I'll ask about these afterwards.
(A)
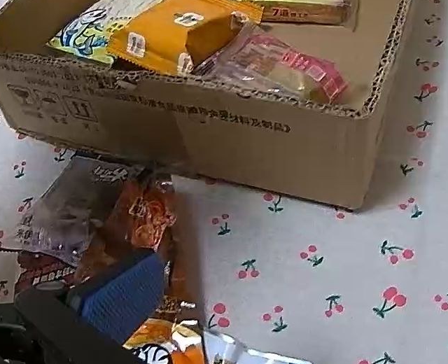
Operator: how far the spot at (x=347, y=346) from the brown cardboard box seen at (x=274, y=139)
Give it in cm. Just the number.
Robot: 10.5
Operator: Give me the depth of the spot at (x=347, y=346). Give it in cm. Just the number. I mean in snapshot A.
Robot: 23.6
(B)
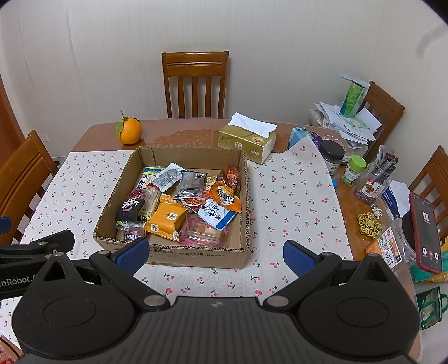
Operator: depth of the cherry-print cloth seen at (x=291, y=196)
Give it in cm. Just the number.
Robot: 46.5
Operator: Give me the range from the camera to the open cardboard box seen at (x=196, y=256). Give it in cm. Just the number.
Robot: 30.9
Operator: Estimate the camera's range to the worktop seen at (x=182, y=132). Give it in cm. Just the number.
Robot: 63.5
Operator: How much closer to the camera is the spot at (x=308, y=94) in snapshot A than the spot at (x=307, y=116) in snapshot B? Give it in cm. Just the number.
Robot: 103.9
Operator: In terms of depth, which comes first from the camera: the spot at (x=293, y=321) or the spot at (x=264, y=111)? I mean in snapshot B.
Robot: spot at (x=293, y=321)
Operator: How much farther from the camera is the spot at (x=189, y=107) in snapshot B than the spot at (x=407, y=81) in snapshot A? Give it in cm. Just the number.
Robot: 92.2
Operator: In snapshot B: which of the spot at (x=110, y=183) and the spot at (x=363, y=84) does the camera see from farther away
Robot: spot at (x=363, y=84)
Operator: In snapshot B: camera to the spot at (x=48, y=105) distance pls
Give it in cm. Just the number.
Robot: 118.8
